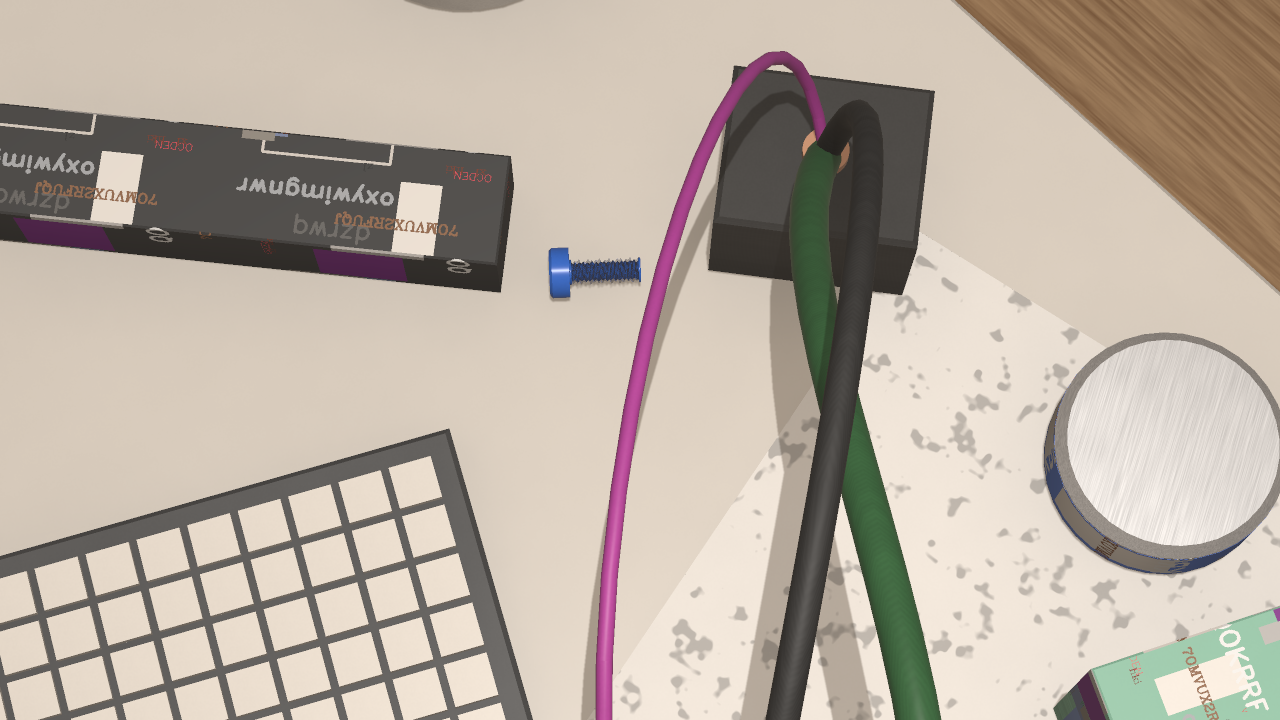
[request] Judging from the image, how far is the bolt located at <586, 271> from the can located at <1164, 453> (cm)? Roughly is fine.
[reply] 22 cm
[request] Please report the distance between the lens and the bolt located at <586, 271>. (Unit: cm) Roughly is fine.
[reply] 105 cm
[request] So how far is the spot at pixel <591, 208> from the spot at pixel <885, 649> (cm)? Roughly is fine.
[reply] 31 cm
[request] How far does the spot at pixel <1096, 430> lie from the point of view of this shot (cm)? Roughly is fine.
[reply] 101 cm
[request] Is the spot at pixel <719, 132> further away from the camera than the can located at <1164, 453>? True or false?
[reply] False
